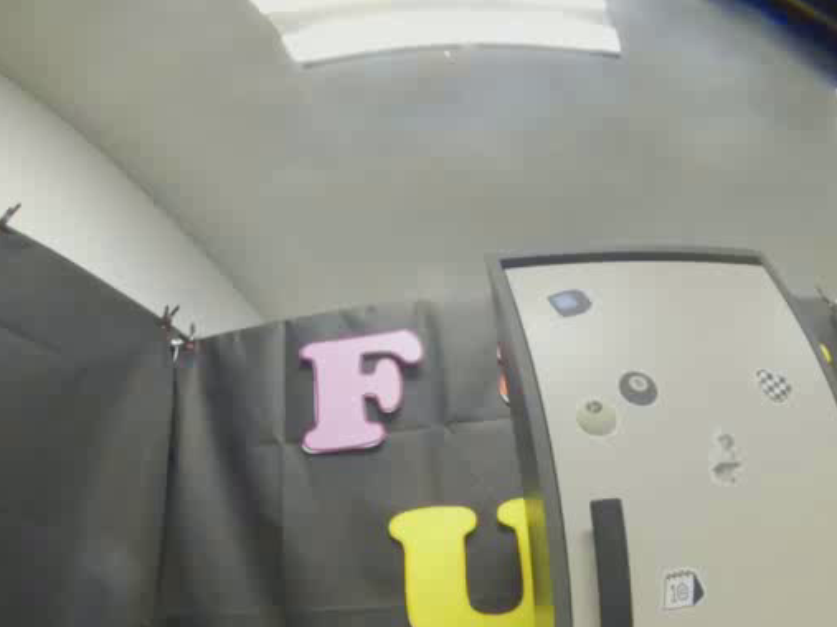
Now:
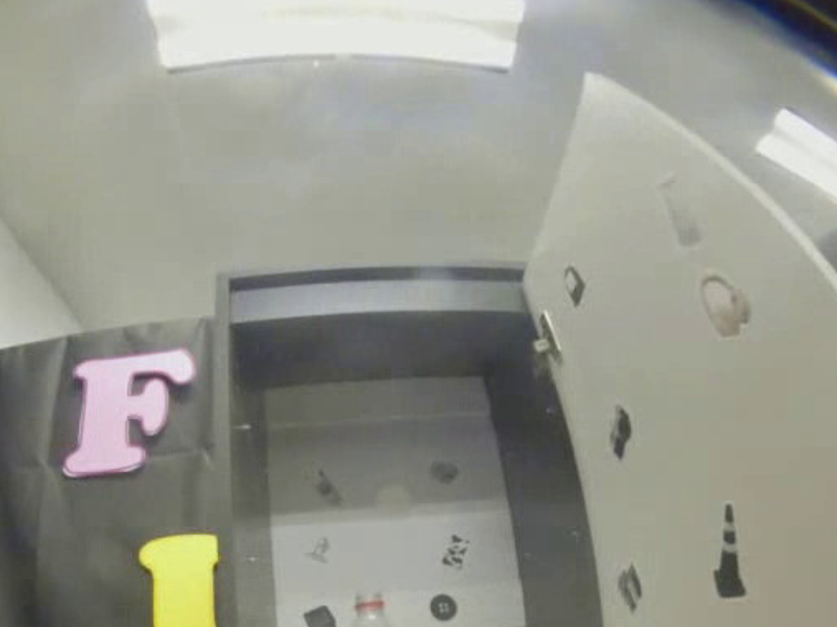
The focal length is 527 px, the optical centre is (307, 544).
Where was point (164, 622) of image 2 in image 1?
[416, 593]
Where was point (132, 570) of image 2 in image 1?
[383, 542]
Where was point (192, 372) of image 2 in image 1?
[421, 351]
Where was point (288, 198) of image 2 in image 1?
[454, 184]
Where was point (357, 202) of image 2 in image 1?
[521, 185]
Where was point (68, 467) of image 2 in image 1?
[307, 444]
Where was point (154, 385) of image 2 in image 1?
[385, 364]
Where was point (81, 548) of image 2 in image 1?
[328, 522]
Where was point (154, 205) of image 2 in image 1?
[322, 195]
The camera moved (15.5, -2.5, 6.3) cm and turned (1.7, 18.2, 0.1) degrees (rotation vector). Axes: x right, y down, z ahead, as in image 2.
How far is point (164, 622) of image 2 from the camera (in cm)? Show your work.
Match in image 1: (416, 593)
Lens distortion: too large to triangulate
Depth by eye ≈ 92.8 cm
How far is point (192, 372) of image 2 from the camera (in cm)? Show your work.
Match in image 1: (421, 351)
Lens distortion: too large to triangulate
Depth by eye ≈ 111.9 cm
